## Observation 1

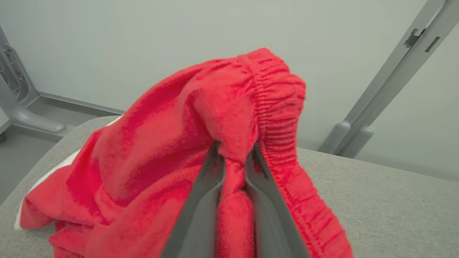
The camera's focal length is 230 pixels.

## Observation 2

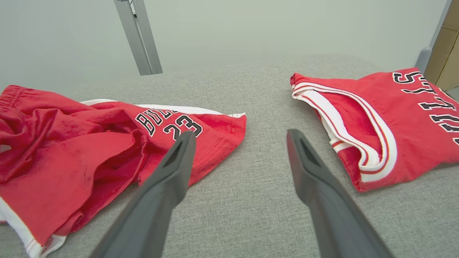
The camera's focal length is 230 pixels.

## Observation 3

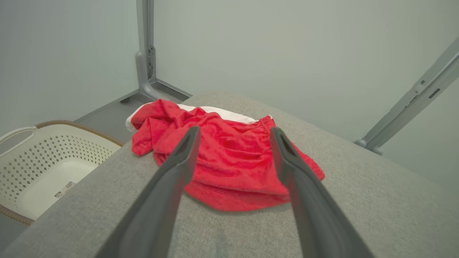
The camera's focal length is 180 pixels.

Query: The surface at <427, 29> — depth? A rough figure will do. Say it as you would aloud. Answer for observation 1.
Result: Forty-two centimetres.
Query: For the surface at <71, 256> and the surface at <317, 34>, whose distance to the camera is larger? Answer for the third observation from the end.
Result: The surface at <317, 34>.
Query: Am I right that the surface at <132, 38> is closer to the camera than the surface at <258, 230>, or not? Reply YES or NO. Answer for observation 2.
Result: NO.
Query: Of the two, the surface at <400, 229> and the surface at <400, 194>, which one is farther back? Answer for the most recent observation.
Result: The surface at <400, 194>.
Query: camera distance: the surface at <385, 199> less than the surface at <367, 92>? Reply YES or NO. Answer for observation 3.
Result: YES.
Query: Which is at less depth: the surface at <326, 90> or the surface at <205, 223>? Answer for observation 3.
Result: The surface at <205, 223>.
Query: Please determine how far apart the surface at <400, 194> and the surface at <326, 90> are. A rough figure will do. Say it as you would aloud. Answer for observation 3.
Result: Forty-one centimetres.
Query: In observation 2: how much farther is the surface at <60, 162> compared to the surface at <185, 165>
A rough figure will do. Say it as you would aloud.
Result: Twelve centimetres.
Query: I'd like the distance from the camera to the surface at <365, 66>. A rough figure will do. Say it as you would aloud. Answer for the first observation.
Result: Fifty centimetres.
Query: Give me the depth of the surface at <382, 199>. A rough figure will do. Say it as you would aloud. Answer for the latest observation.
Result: Twenty-six centimetres.
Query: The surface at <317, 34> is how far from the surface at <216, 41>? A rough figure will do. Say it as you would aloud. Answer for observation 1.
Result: Twenty-two centimetres.
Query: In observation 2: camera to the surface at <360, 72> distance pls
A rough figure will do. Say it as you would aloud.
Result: Forty centimetres.
